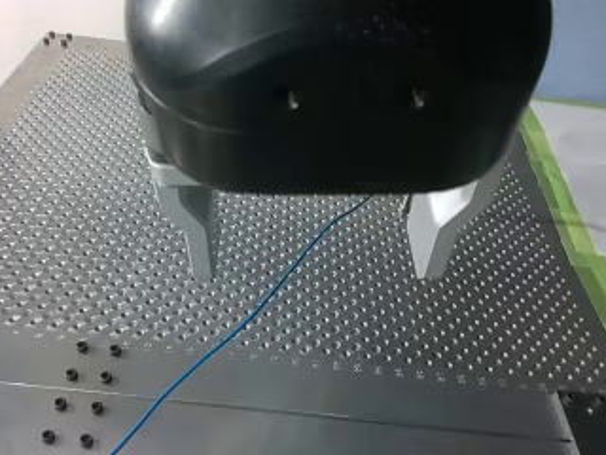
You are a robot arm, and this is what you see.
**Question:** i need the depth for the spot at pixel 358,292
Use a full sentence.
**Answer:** The depth of the spot at pixel 358,292 is 62.4cm.

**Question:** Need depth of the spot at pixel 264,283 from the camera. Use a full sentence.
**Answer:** The z-distance from the camera to the spot at pixel 264,283 is 61.4cm.

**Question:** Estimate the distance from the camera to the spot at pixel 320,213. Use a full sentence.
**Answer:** The spot at pixel 320,213 sits 72.2cm from the camera.

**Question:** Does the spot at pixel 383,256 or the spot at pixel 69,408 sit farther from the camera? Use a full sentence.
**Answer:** Of the two, the spot at pixel 383,256 and the spot at pixel 69,408, the farther is the spot at pixel 383,256.

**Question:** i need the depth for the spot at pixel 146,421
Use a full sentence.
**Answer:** In this image, the depth of the spot at pixel 146,421 is roughly 47.0cm.

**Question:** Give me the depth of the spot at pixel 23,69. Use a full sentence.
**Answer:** Relative to the camera, the spot at pixel 23,69 sits at a depth of 89.8cm.

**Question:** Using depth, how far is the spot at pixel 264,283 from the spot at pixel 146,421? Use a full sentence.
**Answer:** The direct distance between the spot at pixel 264,283 and the spot at pixel 146,421 works out to 19.7cm.

